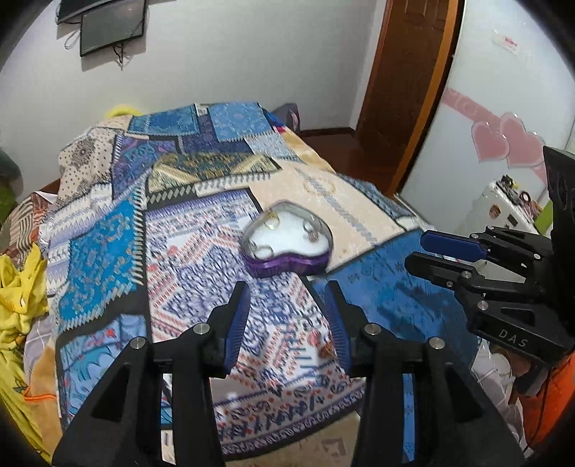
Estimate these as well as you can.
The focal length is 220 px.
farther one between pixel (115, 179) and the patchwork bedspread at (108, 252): pixel (115, 179)
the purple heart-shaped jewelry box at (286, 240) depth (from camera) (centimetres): 25.3
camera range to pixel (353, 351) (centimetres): 6.7
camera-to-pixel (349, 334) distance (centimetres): 7.4
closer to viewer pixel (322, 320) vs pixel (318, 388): pixel (318, 388)
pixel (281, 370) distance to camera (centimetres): 16.7
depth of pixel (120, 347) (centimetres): 13.4
